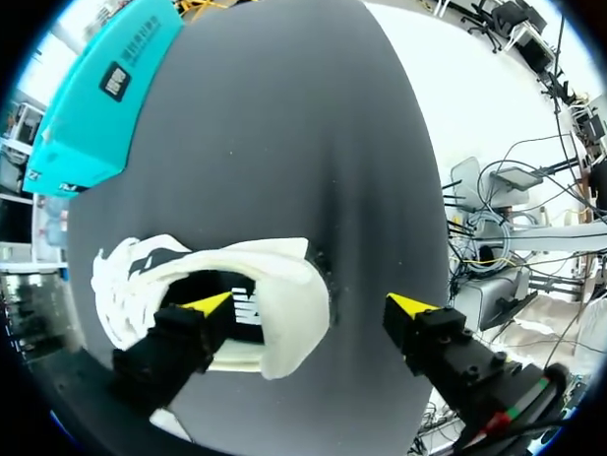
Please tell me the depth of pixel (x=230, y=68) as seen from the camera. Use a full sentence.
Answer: Pixel (x=230, y=68) appears at a camera distance of 8.3 in.
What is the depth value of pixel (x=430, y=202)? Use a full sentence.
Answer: The camera depth at pixel (x=430, y=202) is 7.4 in.
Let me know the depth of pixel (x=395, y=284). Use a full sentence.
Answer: By my estimate, pixel (x=395, y=284) is 7.3 in from the camera.
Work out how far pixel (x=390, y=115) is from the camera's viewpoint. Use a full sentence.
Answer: The image puts pixel (x=390, y=115) at a depth of 7.7 in.
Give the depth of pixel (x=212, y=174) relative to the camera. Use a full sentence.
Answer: Pixel (x=212, y=174) lies at roughly 7.9 in from the camera.
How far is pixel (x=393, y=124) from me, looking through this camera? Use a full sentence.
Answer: The distance between the lens and pixel (x=393, y=124) is 7.6 in.
